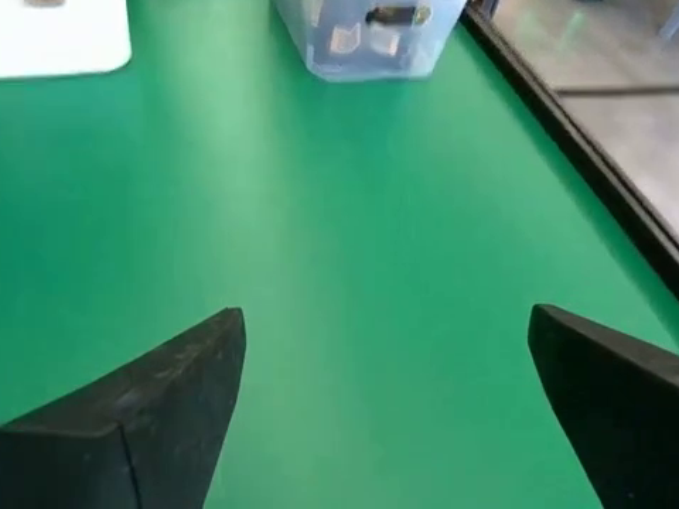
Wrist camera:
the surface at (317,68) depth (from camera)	38.7 centimetres
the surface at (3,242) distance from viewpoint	25.5 centimetres
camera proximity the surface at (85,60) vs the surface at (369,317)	the surface at (369,317)
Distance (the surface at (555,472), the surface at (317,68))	33.4 centimetres
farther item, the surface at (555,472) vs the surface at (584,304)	the surface at (584,304)
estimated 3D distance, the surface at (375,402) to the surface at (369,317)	4.9 centimetres
